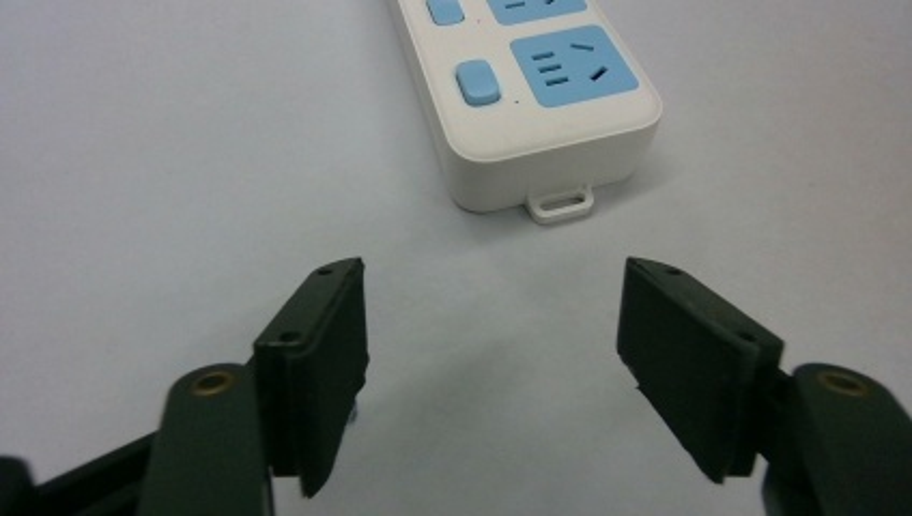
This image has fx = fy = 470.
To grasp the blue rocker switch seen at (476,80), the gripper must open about 12 mm.
